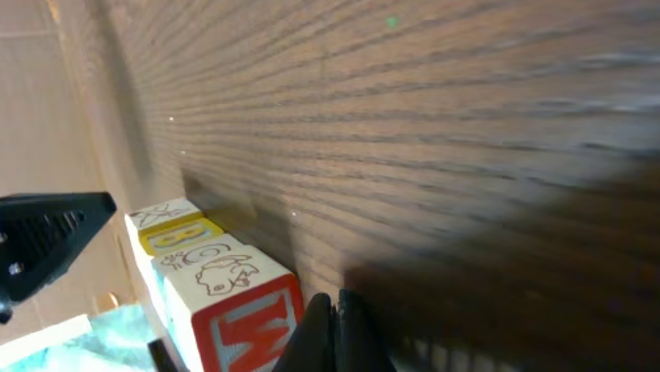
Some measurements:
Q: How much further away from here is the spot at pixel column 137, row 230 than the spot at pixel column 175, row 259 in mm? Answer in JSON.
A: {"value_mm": 37}
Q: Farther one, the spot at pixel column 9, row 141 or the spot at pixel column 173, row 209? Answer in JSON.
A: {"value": "spot at pixel column 9, row 141"}
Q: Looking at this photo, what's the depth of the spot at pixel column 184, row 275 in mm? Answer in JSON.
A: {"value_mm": 126}
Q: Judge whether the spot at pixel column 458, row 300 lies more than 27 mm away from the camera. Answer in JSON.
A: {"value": true}
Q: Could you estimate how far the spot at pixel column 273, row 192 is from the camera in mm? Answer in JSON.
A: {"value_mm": 116}
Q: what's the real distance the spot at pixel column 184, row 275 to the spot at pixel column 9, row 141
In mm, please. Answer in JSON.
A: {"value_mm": 764}
